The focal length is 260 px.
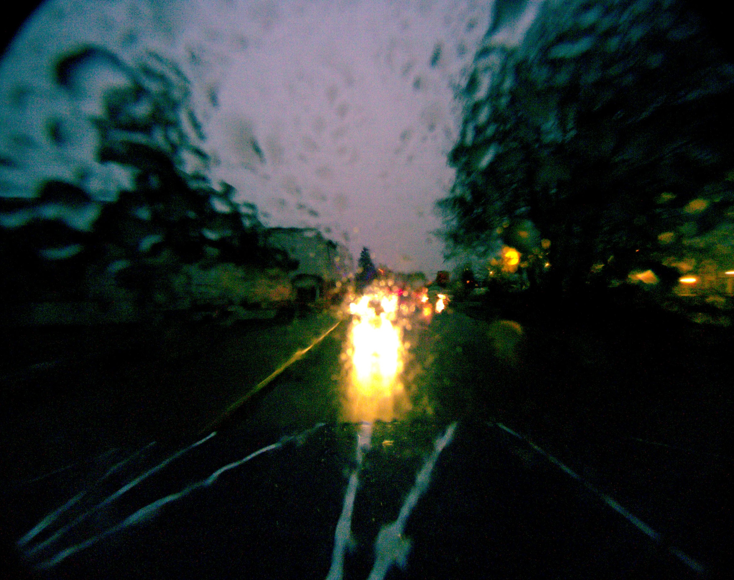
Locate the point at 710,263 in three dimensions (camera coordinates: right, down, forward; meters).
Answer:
(18.99, -1.61, 14.31)

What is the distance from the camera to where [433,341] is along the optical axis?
8.33 metres

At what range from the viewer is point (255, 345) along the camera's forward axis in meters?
7.79

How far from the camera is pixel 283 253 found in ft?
72.8

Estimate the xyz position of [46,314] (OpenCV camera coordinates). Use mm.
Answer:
(-13530, 923, 10829)

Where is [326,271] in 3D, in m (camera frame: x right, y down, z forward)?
(-5.73, -2.89, 34.81)

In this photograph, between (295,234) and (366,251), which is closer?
(295,234)

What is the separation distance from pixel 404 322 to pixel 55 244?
23.3m

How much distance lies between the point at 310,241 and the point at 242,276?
17.1m

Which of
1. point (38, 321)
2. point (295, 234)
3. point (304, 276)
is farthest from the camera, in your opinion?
point (295, 234)

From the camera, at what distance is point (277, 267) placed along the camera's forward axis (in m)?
19.4

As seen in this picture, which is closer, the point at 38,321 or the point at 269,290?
the point at 38,321

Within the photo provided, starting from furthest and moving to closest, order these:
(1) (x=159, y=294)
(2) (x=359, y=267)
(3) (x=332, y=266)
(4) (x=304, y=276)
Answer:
(2) (x=359, y=267) → (3) (x=332, y=266) → (4) (x=304, y=276) → (1) (x=159, y=294)

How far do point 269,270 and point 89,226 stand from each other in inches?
452

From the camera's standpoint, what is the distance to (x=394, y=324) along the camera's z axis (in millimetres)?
12867

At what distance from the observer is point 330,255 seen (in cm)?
3751

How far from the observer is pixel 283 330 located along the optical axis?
10.9 meters

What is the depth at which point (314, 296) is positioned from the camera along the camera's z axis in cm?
3516

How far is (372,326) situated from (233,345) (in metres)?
8.21

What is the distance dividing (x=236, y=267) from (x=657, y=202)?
17.1m

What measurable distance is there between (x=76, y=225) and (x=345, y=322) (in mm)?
19008

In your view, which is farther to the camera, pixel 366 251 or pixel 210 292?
pixel 366 251

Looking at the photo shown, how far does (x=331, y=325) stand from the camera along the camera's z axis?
12.5 meters
